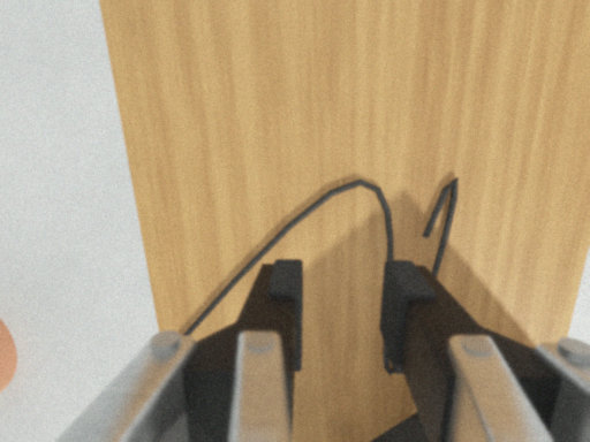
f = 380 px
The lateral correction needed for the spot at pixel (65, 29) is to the left.
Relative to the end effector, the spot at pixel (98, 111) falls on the left.
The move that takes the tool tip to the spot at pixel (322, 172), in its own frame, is 0.2 cm to the left, 1.6 cm up and 9.8 cm forward.
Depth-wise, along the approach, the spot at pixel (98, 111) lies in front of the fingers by 9.7 cm.
